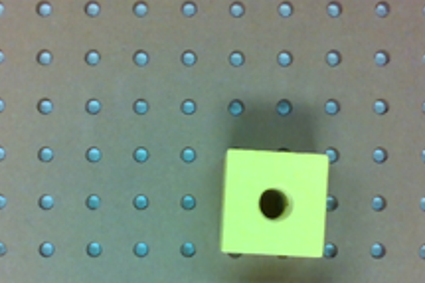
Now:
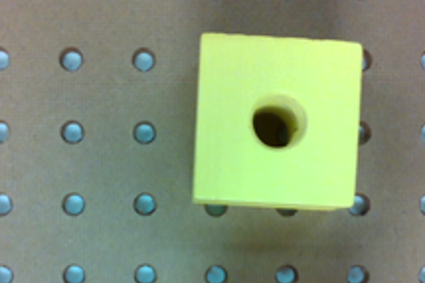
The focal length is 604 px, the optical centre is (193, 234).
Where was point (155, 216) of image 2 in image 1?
[194, 258]
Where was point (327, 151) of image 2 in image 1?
[305, 222]
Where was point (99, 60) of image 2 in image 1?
[159, 155]
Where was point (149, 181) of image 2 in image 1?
[191, 234]
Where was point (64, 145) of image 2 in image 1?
[135, 211]
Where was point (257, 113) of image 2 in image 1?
[263, 191]
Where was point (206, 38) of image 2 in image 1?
[230, 153]
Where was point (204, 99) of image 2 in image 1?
[228, 190]
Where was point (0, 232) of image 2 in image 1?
[93, 267]
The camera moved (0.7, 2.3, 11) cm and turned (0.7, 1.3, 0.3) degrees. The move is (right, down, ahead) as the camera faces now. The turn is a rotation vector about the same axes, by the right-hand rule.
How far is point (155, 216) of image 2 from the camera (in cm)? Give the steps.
Same point in image 1: (194, 258)
Lens distortion: small
Without the rotation = (194, 258) rotated by (-0.7, -1.3, -0.3) degrees = (180, 265)
Parallax in y = 265 - 216 = 49 px
Pixels from centre = 265 - 234 = 31 px
Depth = (focal length × move down - pixels from centre × move ahead) / parallax = (604 × 2.3 - 31 × 11) / 49 = (1389.2 - 341) / 49 = 1048.2 / 49 = 21.4 cm
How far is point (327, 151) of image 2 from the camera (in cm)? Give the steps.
Same point in image 1: (305, 222)
Lens distortion: small
Without the rotation = (305, 222) rotated by (-0.7, -1.3, -0.3) degrees = (291, 229)
Parallax in y = 229 - 151 = 78 px
Pixels from centre = 229 - 234 = -5 px
Depth = (focal length × move down - pixels from centre × move ahead) / parallax = (604 × 2.3 - (-5) × 11) / 78 = (1389.2 - (-55)) / 78 = 1444.2 / 78 = 18.5 cm
